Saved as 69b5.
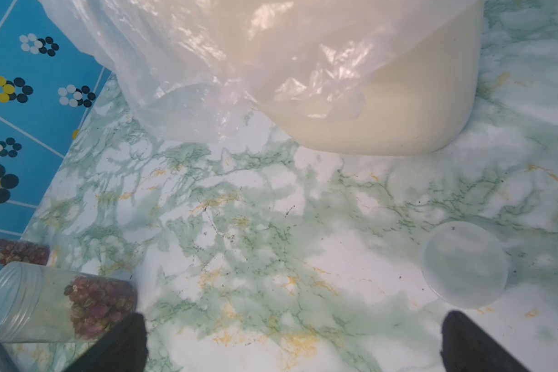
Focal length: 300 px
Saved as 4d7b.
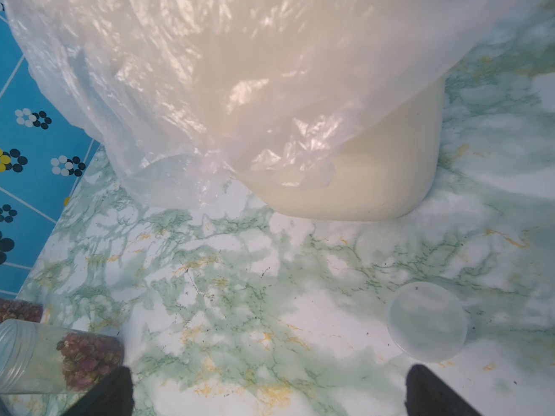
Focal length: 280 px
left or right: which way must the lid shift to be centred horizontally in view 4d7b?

left

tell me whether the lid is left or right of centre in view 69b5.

right

